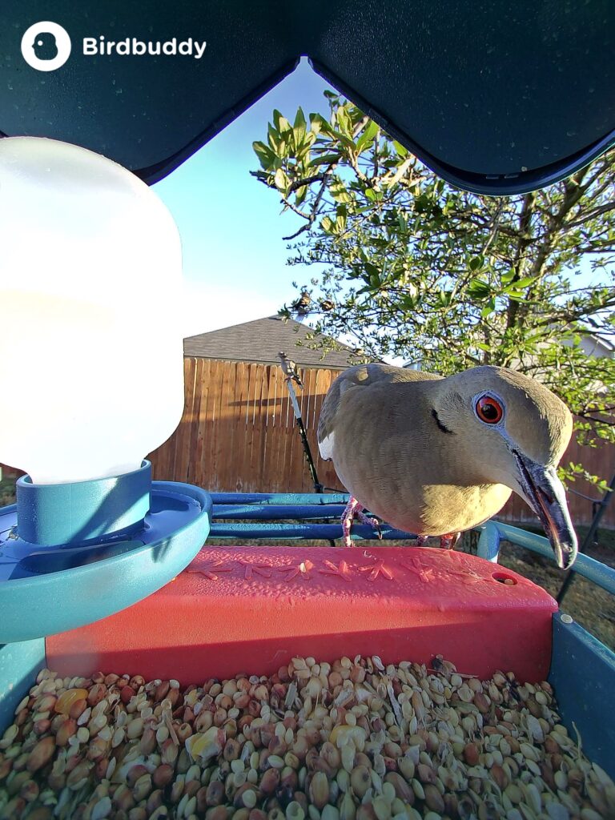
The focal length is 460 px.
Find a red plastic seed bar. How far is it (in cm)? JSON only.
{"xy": [321, 616], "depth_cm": 16.8}
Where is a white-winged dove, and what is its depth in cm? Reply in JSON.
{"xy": [446, 448], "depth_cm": 21.9}
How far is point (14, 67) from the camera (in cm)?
13.9
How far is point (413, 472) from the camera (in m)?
0.22
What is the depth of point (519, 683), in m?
0.17
